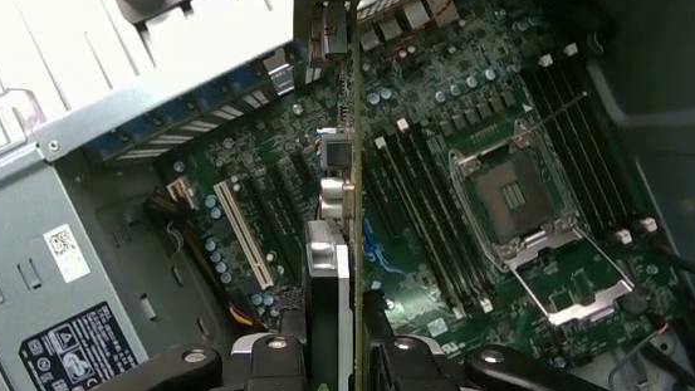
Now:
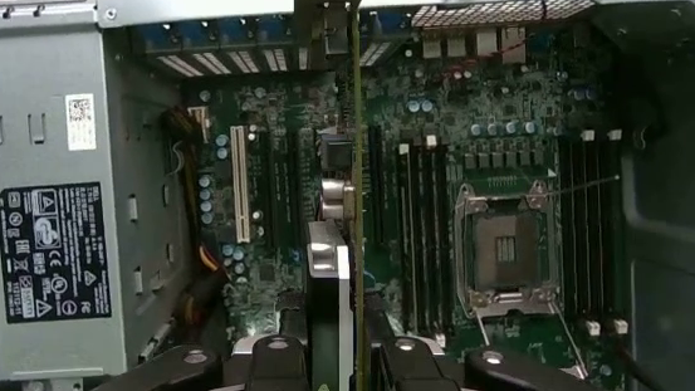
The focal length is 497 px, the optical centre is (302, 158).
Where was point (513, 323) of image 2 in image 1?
[549, 261]
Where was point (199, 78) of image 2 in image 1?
[167, 153]
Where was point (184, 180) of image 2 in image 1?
[190, 251]
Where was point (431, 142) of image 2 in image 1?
[403, 126]
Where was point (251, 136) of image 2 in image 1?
[236, 186]
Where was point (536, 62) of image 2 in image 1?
[471, 11]
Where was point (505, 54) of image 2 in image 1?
[438, 19]
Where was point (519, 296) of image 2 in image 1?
[543, 233]
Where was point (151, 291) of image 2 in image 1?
hidden
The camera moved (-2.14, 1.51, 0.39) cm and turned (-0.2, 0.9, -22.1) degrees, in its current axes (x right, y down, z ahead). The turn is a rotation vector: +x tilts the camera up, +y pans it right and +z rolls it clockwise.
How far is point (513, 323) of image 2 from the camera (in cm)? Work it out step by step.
Match in image 1: (549, 261)
Lens distortion: small
Without the rotation = (549, 261) rotated by (0.2, -0.9, 22.1) degrees = (483, 342)
Shift in x = 483 - 513 = -30 px
Pixels from centre = 483 - 302 = 181 px
Depth = (focal length × move right - pixels from centre × move ahead) / shift = (497 × (-2.14) - 181 × 0.39) / (-30) = (-1063.58 - 70.59) / (-30) = -1134.17 / (-30) = 37.8 cm
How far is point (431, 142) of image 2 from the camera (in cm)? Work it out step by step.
Match in image 1: (403, 126)
Lens distortion: small
Without the rotation = (403, 126) rotated by (0.2, -0.9, 22.1) degrees = (400, 163)
Shift in x = 400 - 431 = -31 px
Pixels from centre = 400 - 302 = 98 px
Depth = (focal length × move right - pixels from centre × move ahead) / shift = (497 × (-2.14) - 98 × 0.39) / (-31) = (-1063.58 - 38.22) / (-31) = -1101.8 / (-31) = 35.5 cm
